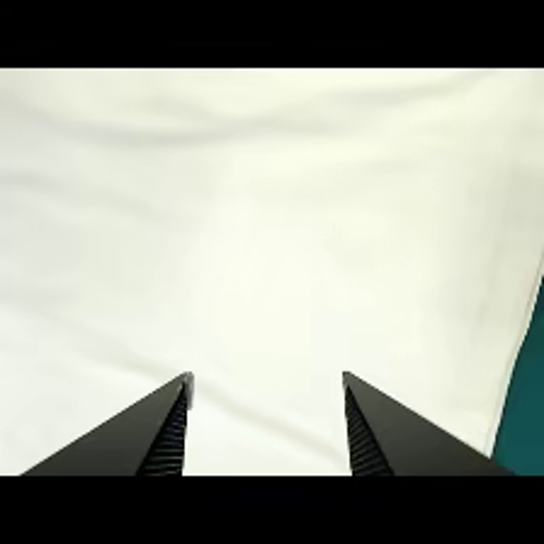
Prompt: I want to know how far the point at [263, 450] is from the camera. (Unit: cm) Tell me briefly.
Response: The point at [263, 450] appears at a camera distance of 34.8cm.

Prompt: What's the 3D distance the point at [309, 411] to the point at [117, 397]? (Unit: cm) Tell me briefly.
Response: The actual distance between the point at [309, 411] and the point at [117, 397] is close to 12.4cm.

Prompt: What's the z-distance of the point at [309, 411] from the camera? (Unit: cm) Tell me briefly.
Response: The z-distance from the camera to the point at [309, 411] is 33.5cm.

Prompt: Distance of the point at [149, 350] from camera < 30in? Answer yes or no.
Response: yes

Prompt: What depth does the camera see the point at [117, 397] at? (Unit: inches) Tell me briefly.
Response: From the viewpoint of this photo, the point at [117, 397] is 14.2in away.

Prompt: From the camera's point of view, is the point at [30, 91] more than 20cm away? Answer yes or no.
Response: yes

